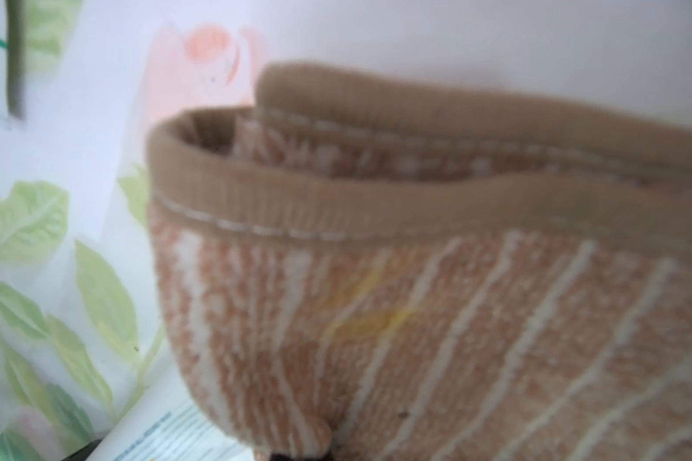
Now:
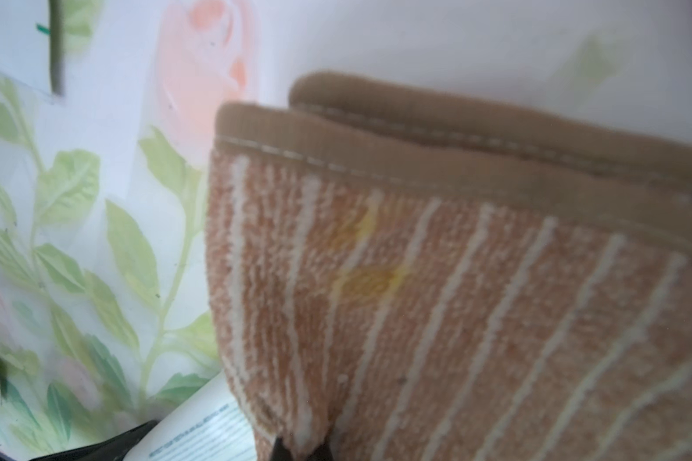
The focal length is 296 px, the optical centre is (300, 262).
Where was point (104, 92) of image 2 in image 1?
[76, 120]
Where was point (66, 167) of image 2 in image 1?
[27, 200]
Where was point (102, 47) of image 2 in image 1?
[75, 68]
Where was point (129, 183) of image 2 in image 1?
[105, 224]
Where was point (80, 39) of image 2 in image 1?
[46, 56]
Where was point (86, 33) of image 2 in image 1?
[54, 51]
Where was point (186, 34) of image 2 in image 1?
[180, 64]
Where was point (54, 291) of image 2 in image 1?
[8, 334]
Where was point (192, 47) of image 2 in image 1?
[188, 80]
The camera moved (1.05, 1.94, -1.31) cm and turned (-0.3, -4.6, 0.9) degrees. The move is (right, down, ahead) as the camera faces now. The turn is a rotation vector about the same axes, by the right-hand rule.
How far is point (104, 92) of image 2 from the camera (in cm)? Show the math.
Match in image 1: (76, 120)
Lens distortion: small, but non-square pixels can throw off triangulation
Depth by eye ≈ 11.7 cm
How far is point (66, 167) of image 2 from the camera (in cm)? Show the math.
Match in image 1: (27, 200)
Lens distortion: small
With the camera's turn undone = (27, 200) rotated by (0.3, 4.6, -0.9) degrees = (67, 206)
Disparity in y = 206 − 167 = 39 px
Pixels from centre = 206 − 262 = -56 px
Depth = (focal length × move down − pixels from centre × move ahead) / disparity = (296 × 1.94 − (-56) × (-1.31)) / 39 = (574.24 − 73.36) / 39 = 500.88 / 39 = 12.8 cm
